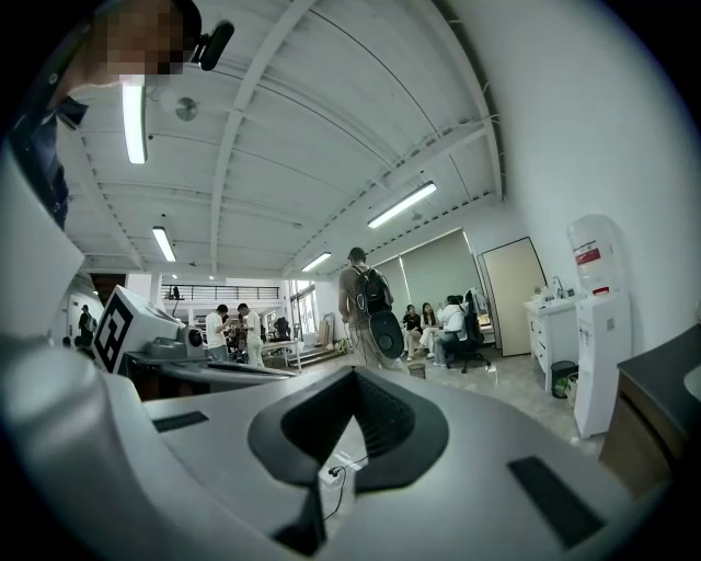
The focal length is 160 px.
Question: Find the depth of the spot at pixel (x=475, y=371). Use m.
Answer: 1.86

Question: Guess how far the spot at pixel (x=369, y=165) is from the lens. Use m.
Answer: 1.92

Question: does the camera sit more than 2.7 metres from the spot at pixel (x=344, y=341)
Write 1 for yes and 0 for no.
Answer: 1

Question: Quick one: depth of the spot at pixel (x=343, y=185) (m)?
Answer: 2.20

Question: I want to know how far the spot at pixel (x=397, y=182) is from the camera. Use m.
Answer: 2.02

